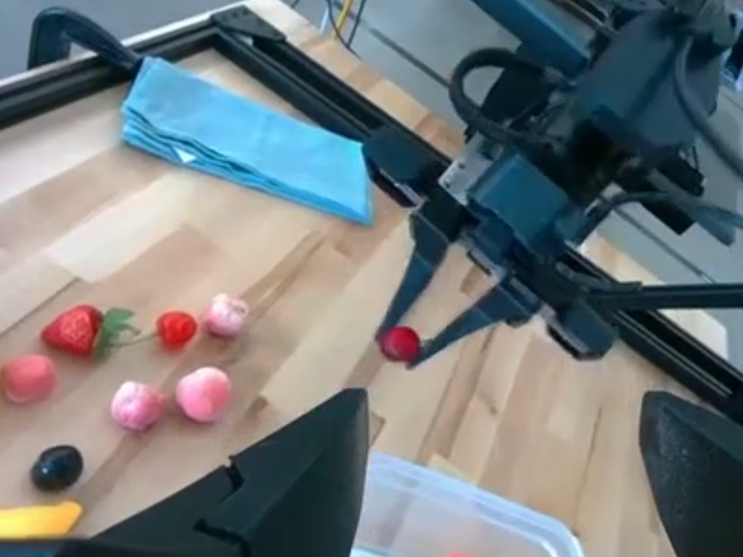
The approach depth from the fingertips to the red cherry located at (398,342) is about 22.9 cm.
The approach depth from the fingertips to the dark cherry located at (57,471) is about 17.1 cm.
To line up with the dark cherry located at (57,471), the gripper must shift left.
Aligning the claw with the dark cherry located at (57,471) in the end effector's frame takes 21.8 cm to the left and 13.3 cm down.
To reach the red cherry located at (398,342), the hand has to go left.
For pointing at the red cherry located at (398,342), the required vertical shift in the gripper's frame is down.
